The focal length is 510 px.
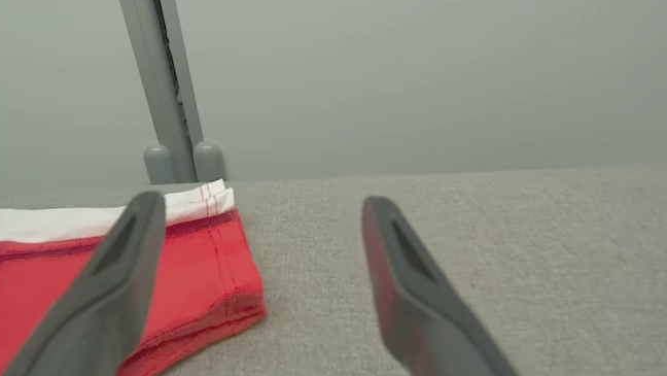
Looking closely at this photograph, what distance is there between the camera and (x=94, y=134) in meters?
0.65

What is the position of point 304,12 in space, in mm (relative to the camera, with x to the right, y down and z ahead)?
(-34, -196, 559)

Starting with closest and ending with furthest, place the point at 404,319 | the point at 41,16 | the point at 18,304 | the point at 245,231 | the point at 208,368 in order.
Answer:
the point at 404,319 → the point at 208,368 → the point at 18,304 → the point at 245,231 → the point at 41,16

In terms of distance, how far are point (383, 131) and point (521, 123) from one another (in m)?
0.16

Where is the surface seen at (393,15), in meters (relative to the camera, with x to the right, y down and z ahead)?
(0.064, -0.189, 0.561)

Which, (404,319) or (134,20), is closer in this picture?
(404,319)

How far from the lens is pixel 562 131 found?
24.92 inches

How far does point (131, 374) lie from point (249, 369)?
0.05m

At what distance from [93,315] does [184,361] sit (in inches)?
6.20

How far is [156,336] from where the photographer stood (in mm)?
206

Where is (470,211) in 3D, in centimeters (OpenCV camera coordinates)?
(8.2, 1.4, 31.7)

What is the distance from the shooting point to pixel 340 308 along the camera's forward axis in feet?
0.80

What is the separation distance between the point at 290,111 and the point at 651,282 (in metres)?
0.45

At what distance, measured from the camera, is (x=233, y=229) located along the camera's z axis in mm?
285

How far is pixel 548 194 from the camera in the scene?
336mm

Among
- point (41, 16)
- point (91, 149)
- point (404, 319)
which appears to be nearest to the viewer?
point (404, 319)

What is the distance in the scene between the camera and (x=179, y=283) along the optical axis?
0.796ft

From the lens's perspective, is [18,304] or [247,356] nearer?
[247,356]

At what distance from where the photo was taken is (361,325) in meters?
0.23

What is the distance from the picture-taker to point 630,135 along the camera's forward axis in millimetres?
634

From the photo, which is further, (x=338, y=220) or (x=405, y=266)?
(x=338, y=220)

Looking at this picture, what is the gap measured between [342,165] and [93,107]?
0.34m

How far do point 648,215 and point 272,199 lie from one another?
0.737 feet
